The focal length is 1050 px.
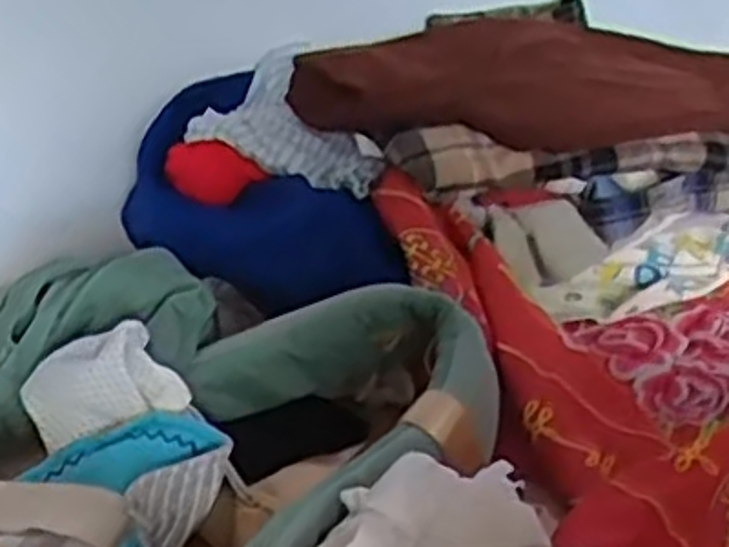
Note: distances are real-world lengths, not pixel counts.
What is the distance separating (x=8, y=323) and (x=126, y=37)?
3.013 feet

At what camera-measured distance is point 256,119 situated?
81.2 centimetres

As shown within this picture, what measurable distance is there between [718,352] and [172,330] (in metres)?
0.375

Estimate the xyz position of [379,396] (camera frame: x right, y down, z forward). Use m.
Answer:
(0.010, 0.080, 0.686)

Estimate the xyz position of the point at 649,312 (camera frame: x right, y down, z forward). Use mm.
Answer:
(212, 29, 779)

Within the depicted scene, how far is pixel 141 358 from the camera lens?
56.2cm

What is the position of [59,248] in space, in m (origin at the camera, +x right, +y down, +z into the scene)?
(-0.268, -0.022, 0.933)

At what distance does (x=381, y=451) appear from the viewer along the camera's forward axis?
533 mm

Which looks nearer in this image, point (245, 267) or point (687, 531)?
point (687, 531)

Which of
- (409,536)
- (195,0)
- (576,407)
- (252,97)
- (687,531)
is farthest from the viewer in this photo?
(195,0)

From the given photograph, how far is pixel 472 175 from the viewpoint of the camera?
0.731 metres

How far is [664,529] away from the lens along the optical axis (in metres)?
0.514

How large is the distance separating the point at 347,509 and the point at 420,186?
278 mm

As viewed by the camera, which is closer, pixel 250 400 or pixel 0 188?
pixel 250 400

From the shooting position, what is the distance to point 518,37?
2.725 feet

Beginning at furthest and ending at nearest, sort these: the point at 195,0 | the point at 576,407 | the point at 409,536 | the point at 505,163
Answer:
the point at 195,0
the point at 505,163
the point at 576,407
the point at 409,536

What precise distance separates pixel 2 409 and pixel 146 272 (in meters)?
0.118

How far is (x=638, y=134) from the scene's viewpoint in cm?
77.5

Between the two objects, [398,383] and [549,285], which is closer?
[398,383]

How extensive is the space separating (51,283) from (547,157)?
341mm

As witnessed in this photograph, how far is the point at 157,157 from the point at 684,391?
0.396 m

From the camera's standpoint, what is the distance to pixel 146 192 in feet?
2.466

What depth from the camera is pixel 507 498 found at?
0.488m
